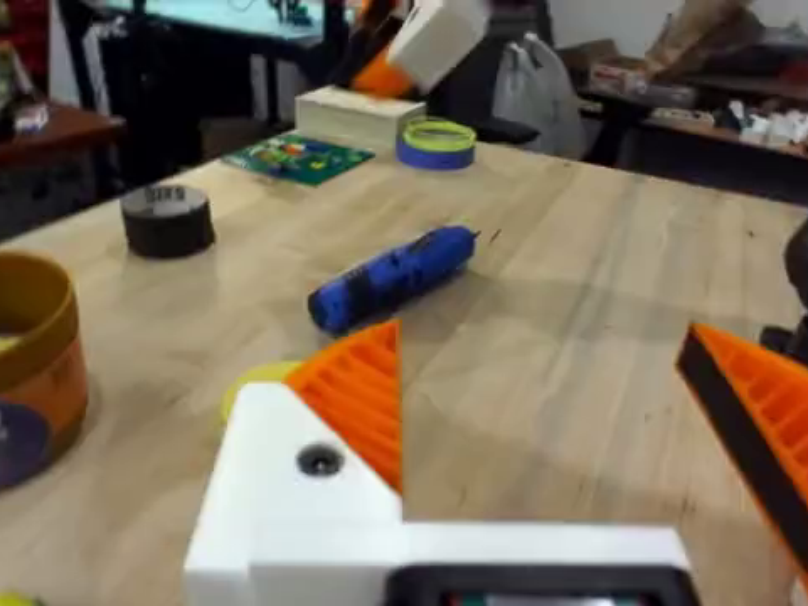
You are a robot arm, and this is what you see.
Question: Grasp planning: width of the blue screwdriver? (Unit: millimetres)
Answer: 48 mm

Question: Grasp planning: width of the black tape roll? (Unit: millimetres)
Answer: 82 mm

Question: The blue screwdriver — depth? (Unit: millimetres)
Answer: 548 mm

